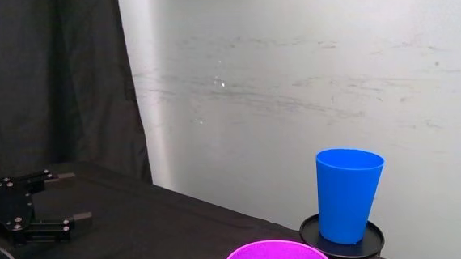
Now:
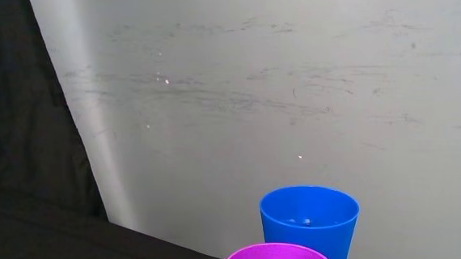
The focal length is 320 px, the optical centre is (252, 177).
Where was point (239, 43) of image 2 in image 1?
[289, 55]
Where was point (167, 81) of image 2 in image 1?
[223, 84]
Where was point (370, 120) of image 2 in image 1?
[397, 124]
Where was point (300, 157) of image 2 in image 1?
hidden
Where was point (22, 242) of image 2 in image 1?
[108, 199]
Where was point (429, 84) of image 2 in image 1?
[448, 96]
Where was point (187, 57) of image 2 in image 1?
[243, 64]
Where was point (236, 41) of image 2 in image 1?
[287, 53]
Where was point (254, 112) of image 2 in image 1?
[296, 114]
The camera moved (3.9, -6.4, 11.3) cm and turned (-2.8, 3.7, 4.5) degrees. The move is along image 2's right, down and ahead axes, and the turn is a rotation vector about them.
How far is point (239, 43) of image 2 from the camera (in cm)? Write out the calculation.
In image 1: (289, 55)
Lens distortion: small
With the camera's turn undone = (289, 55) rotated by (2.8, -3.7, -4.5) degrees = (258, 36)
Disparity in x = 258 - 239 = 19 px
Pixels from centre = 258 - 252 = 6 px
Depth = (focal length · move right - pixels from centre · move ahead) / disparity = (320 · 3.9 - 6 · 11.3) / 19 = (1248 - 67.8) / 19 = 1180.2 / 19 = 62.1 cm
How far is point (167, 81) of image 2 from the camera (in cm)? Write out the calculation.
In image 1: (223, 84)
Lens distortion: small
With the camera's turn undone = (223, 84) rotated by (2.8, -3.7, -4.5) degrees = (193, 69)
Disparity in x = 193 - 167 = 26 px
Pixels from centre = 193 - 252 = -59 px
Depth = (focal length · move right - pixels from centre · move ahead) / disparity = (320 · 3.9 - (-59) · 11.3) / 26 = (1248 - (-666.7)) / 26 = 1914.7 / 26 = 73.6 cm
